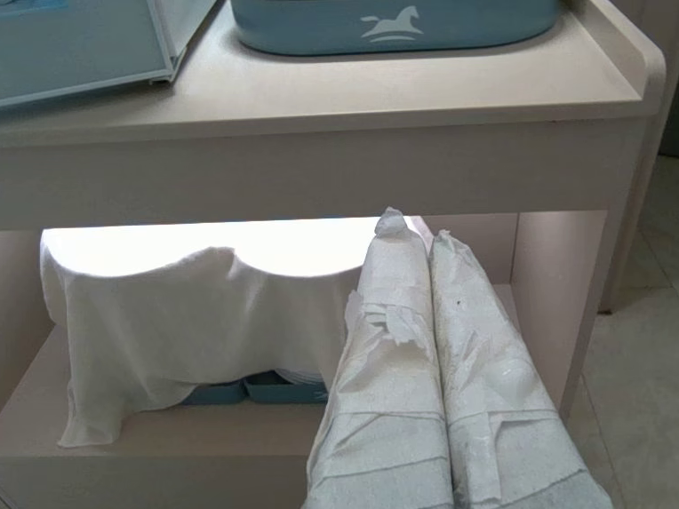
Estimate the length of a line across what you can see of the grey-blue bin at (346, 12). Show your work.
Real size ≈ 31.4 cm
Edges: (233, 12), (558, 12)
Size in pixels = 558 - 233 = 325 px
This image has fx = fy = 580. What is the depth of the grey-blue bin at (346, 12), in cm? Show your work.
Distance = focal length · real size / size in pixels = 580 · 31.4 / 325 = 56.0 cm
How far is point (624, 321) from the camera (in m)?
1.46
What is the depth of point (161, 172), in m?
0.50
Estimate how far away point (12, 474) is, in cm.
84.6
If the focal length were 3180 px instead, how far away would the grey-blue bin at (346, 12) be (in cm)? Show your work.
Distance = focal length · real size / size in pixels = 3180 · 31.4 / 325 = 307.2 cm
